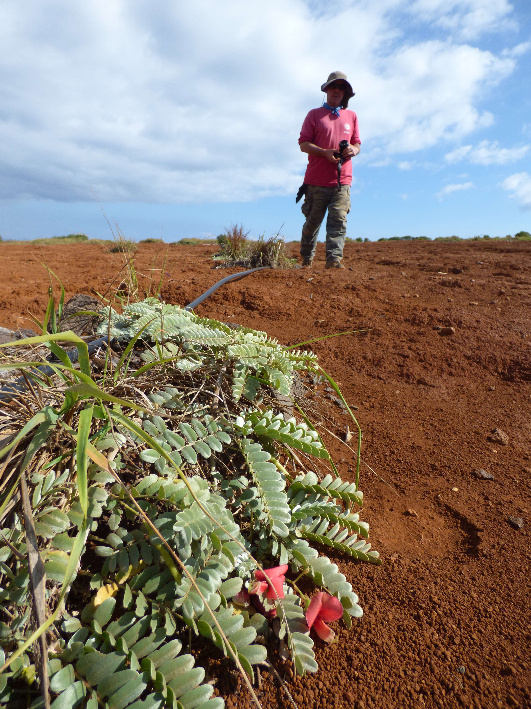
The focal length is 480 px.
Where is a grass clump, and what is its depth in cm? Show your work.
Location: (252, 249)
Opposite edges: (217, 242), (294, 259)
Size in pixels = √((294 - 217)² + (259 - 242)²) = 79 px
Actual size ≈ 77.9 cm
Depth = focal length · actual size / size in pixels = 480 · 77.9 / 79 = 473.3 cm
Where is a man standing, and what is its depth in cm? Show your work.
Location: (326, 169)
Opposite edges: (325, 267), (336, 71)
Size in pixels = √((336 - 325)² + (267 - 71)²) = 196 px
Actual size ≈ 165.4 cm
Depth = focal length · actual size / size in pixels = 480 · 165.4 / 196 = 405.1 cm
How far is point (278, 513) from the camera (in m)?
1.104
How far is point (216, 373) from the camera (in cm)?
139.1
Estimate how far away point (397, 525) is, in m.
1.300
